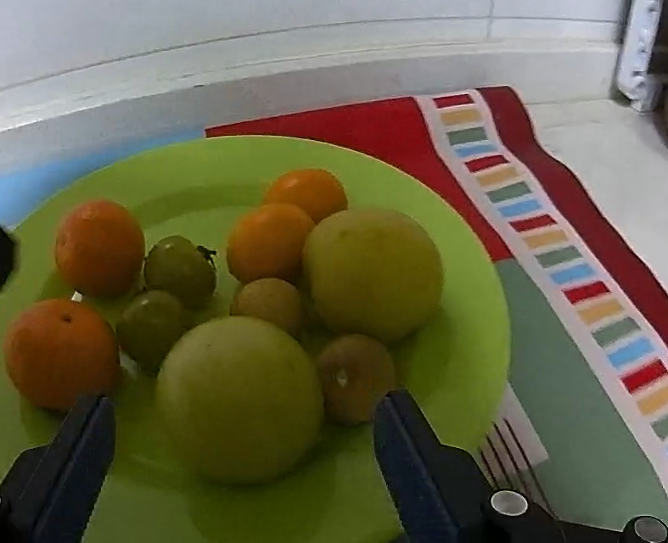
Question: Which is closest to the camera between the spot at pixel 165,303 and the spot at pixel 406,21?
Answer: The spot at pixel 165,303.

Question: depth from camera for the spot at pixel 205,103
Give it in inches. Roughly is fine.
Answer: 11 inches.

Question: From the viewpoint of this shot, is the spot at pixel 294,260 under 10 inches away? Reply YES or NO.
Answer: YES.

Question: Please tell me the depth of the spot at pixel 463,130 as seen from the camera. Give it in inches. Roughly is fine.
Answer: 12 inches.

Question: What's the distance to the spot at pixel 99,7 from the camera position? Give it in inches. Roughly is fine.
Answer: 9 inches.

